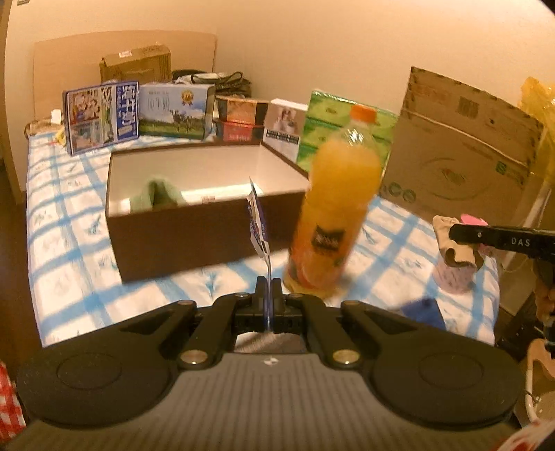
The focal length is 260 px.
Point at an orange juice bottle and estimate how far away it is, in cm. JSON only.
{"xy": [336, 214], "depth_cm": 29.8}
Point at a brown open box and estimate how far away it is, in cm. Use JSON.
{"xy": [194, 225], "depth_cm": 33.1}
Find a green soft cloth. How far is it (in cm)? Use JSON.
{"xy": [156, 194], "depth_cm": 42.5}
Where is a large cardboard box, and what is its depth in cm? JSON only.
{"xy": [461, 152], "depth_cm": 51.1}
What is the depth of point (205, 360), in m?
0.052
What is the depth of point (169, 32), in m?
1.315
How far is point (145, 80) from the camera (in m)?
1.184
